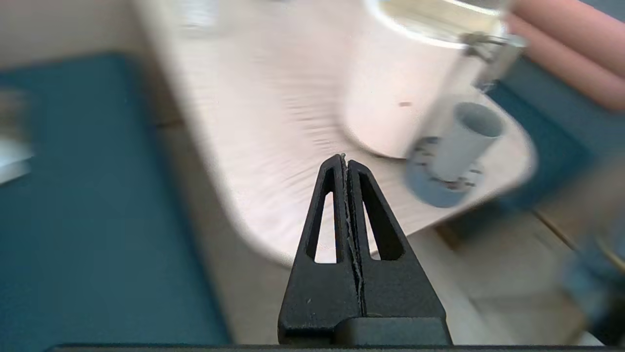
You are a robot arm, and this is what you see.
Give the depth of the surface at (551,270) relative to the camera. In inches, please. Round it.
52 inches
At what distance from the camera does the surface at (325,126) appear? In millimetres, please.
666 millimetres
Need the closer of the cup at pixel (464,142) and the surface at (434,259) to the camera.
the cup at pixel (464,142)
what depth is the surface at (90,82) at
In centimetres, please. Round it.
109 centimetres
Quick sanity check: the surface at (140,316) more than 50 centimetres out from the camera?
yes
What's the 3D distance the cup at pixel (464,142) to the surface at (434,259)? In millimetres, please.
959 millimetres
